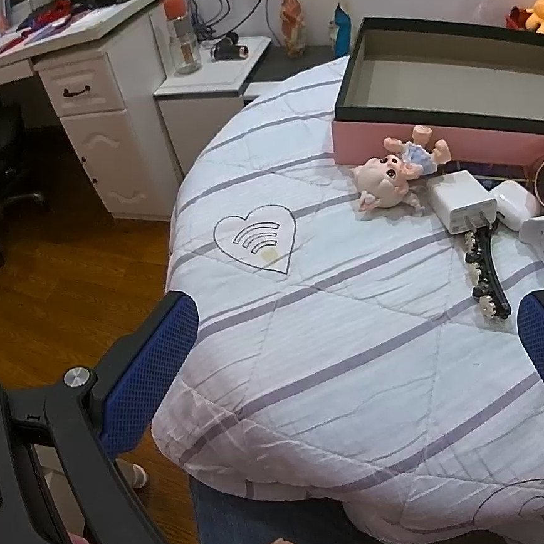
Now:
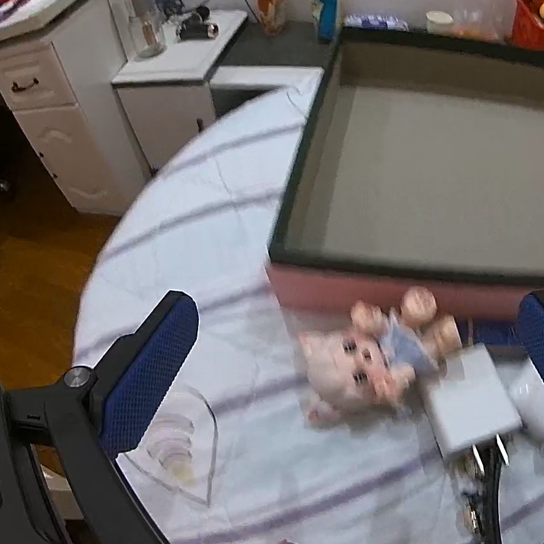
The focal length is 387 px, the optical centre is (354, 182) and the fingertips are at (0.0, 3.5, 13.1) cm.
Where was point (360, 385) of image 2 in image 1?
[391, 177]
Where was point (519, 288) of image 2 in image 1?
[494, 131]
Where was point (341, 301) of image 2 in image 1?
[377, 140]
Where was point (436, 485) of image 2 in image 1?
[447, 253]
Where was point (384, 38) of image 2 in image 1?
[396, 26]
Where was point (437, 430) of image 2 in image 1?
[442, 210]
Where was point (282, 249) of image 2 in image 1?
[342, 106]
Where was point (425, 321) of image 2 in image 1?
[428, 142]
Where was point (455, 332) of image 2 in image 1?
[447, 148]
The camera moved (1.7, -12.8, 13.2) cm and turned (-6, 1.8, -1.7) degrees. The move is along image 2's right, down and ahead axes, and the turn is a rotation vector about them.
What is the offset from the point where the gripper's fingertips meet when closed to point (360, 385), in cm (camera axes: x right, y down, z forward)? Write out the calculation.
Match in image 1: (391, 177)
Lens distortion: too large to triangulate
Estimated depth ≈ 16.1 cm
Right of the camera ≈ 0.3 cm
Down from the camera ≈ 9.3 cm
From the fingertips = (right, down, depth) − fingertips = (0.3, 9.3, 16.1) − (0.0, 3.5, 13.1) = (0.3, 5.8, 3.0) cm
Is that point where the fingertips would close? no
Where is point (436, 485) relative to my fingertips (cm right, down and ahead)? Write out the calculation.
Match in image 1: (447, 253)
Lens distortion: too large to triangulate
Estimated depth ≈ 14.7 cm
Right of the camera ≈ 4.1 cm
Down from the camera ≈ 15.3 cm
From the fingertips = (right, down, depth) − fingertips = (4.1, 15.3, 14.7) − (0.0, 3.5, 13.1) = (4.1, 11.8, 1.6) cm
Is that point where the fingertips would close? no
